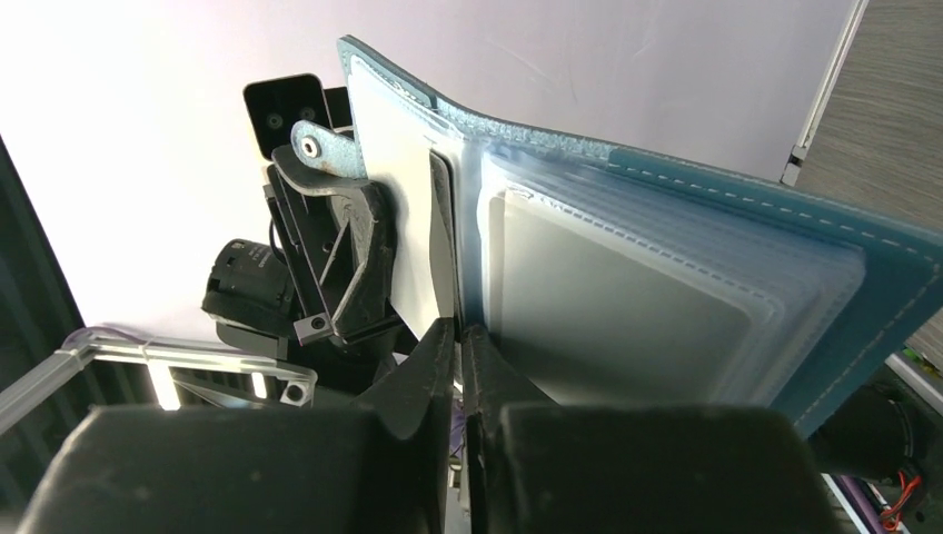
Please find the distance between the blue leather @ (x=899, y=297) and the gripper's fingertips. (Unit: inches) Answer in a sentence.

It measures 4.1 in.

